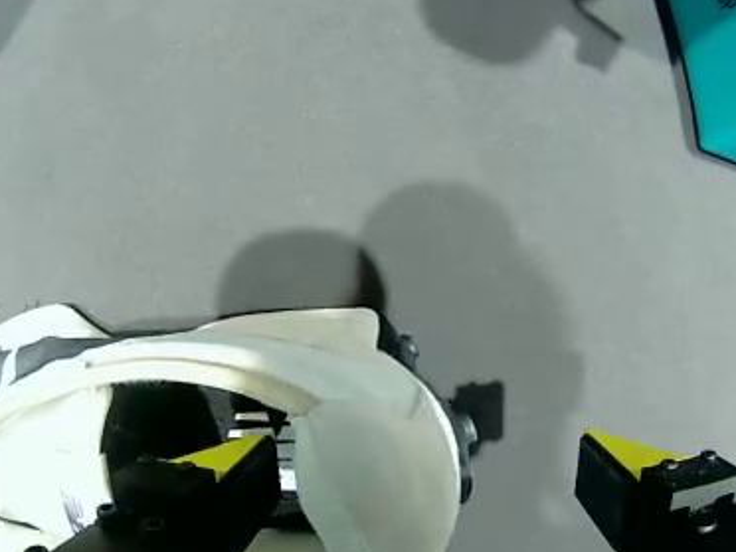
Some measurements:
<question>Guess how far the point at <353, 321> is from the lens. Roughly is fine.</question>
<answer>17 cm or so.</answer>
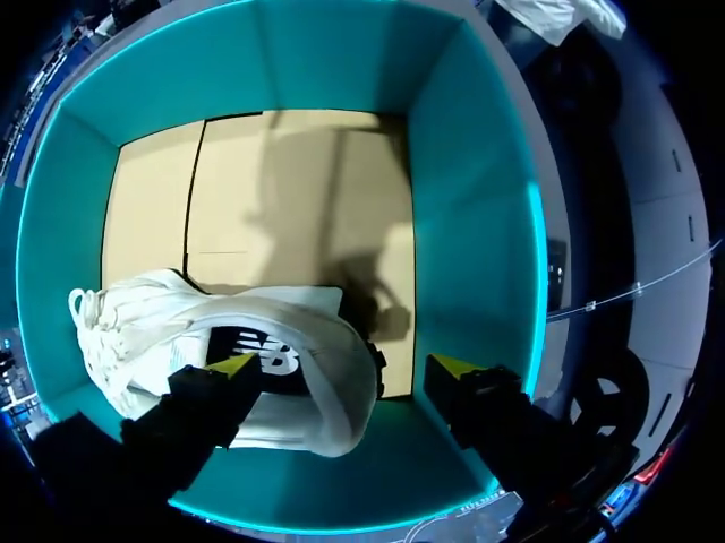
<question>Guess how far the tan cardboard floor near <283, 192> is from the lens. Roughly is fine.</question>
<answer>20 cm or so.</answer>
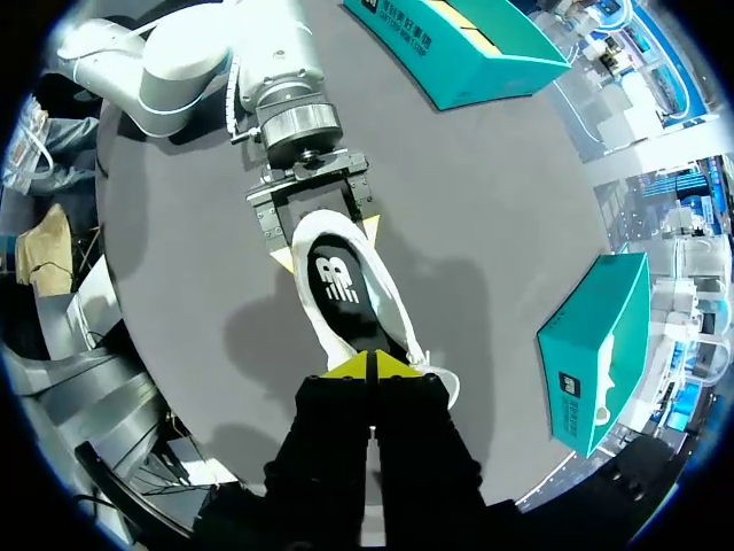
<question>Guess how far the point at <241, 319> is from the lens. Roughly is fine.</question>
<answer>27 cm or so.</answer>
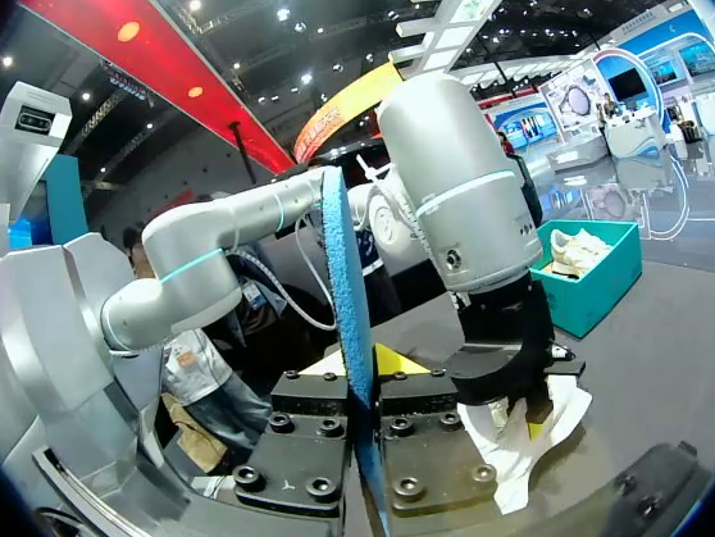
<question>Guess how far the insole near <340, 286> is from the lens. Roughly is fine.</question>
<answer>9 cm or so.</answer>
